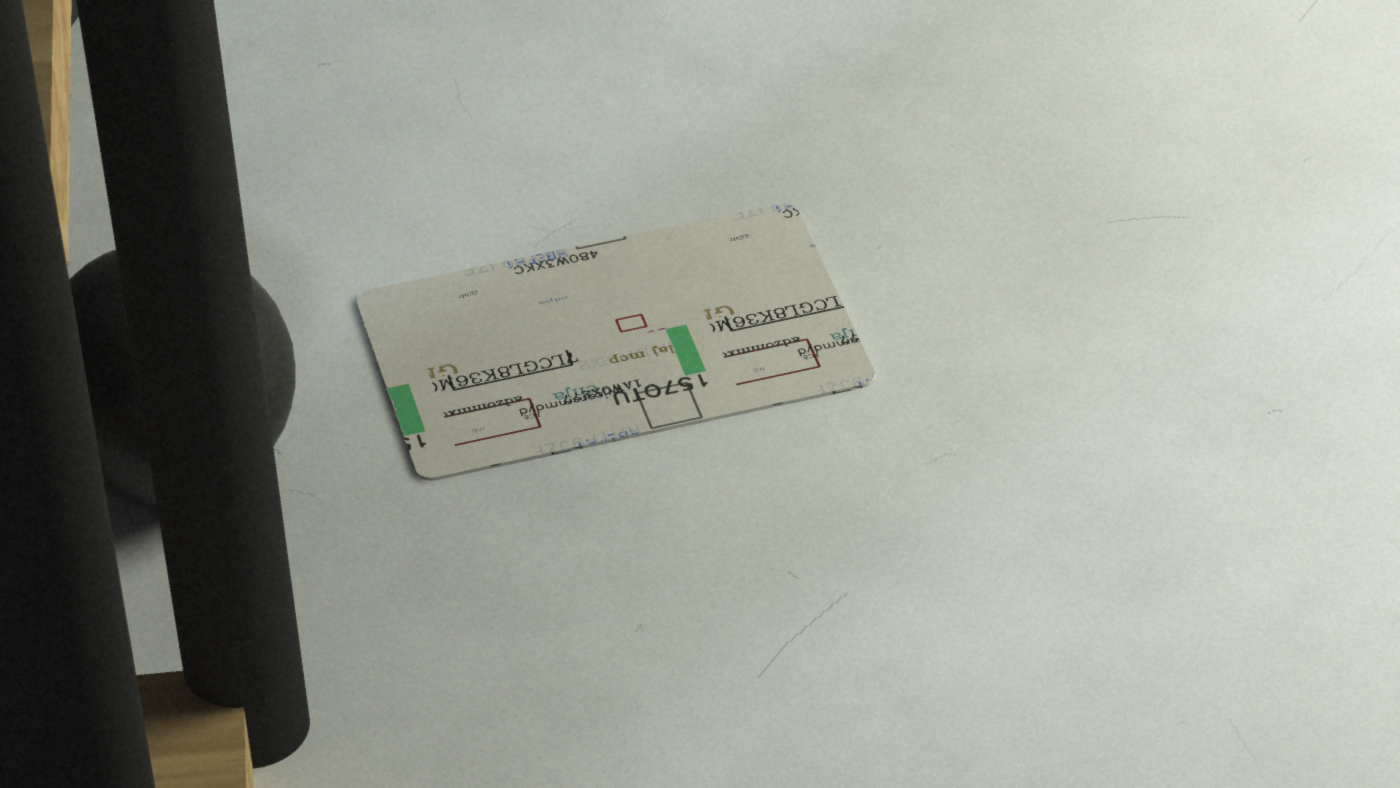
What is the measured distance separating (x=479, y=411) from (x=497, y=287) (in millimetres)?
34

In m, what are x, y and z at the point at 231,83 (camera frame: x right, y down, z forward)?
(-0.093, -0.062, 0.886)

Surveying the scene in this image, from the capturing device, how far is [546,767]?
2.446ft

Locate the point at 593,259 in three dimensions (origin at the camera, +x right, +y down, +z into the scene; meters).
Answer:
(-0.020, -0.025, 0.841)

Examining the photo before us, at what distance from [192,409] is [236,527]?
2.7 cm

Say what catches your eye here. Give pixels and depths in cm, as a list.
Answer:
- card (611, 341): 82.4 cm

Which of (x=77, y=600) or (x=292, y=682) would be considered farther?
(x=292, y=682)

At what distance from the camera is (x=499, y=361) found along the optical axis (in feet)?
2.692

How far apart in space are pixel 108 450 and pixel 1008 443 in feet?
0.525

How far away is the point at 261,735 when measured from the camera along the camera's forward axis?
74.3 cm

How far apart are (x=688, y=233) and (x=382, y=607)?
0.111 m

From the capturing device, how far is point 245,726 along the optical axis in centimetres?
73.8

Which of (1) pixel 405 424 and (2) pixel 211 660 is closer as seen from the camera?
(2) pixel 211 660

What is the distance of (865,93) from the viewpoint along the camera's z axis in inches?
34.53

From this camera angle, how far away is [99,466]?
1.274 feet

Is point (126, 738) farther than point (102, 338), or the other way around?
point (102, 338)

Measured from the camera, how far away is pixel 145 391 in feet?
2.283

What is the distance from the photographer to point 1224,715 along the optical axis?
2.458 feet
